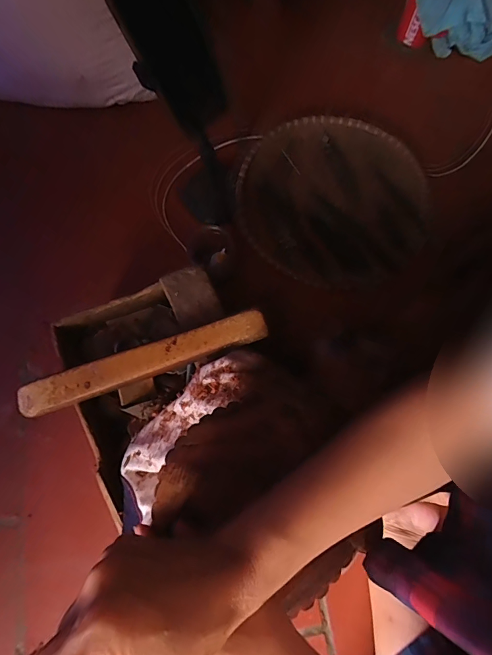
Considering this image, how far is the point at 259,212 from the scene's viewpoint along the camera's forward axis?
2.093 ft

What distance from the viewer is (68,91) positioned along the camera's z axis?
0.71 meters

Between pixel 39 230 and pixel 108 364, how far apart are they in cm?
49.0

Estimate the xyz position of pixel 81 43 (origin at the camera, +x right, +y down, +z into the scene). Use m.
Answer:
(-0.263, -0.458, 0.620)

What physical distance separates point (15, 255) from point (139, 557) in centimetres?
77.6

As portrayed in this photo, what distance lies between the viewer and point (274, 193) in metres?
0.65

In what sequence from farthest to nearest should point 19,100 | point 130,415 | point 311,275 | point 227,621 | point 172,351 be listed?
point 19,100
point 311,275
point 130,415
point 172,351
point 227,621

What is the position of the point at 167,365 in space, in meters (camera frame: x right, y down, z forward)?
(-0.091, 0.044, 0.439)

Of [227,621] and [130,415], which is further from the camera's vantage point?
[130,415]

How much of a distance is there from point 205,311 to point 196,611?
33.7 centimetres

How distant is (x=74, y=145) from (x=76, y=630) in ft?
2.47

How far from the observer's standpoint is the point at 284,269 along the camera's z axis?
602 millimetres

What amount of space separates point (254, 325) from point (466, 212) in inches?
17.07

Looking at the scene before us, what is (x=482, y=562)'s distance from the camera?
0.752ft

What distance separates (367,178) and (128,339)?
0.50 meters

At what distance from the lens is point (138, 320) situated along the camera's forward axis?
0.54 meters

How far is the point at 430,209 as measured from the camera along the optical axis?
2.039 feet

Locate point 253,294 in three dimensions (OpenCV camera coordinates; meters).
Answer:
(0.014, -0.055, 0.609)

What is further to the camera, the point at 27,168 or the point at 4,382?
the point at 27,168

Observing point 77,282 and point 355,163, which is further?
point 77,282

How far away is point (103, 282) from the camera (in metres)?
0.84

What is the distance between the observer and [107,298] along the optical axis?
0.85 meters

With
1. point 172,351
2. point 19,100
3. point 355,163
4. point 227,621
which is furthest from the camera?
point 19,100
